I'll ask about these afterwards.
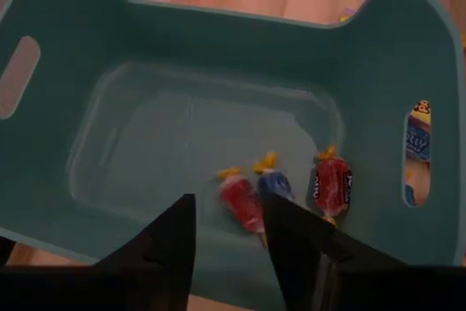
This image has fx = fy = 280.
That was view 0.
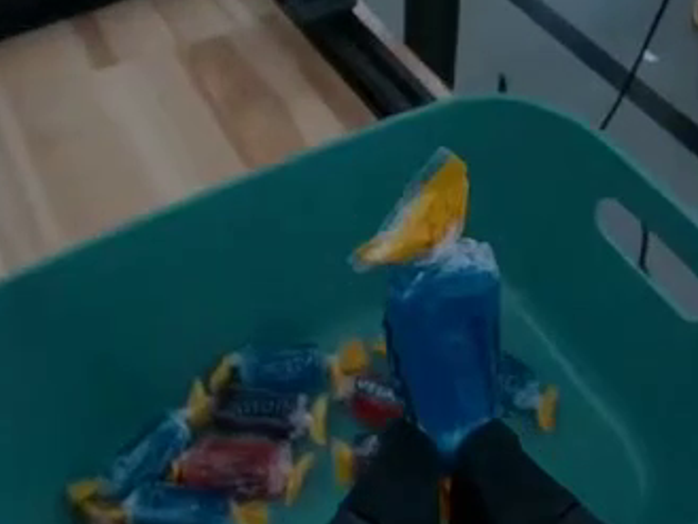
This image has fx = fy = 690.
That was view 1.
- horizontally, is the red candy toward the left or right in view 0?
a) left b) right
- b
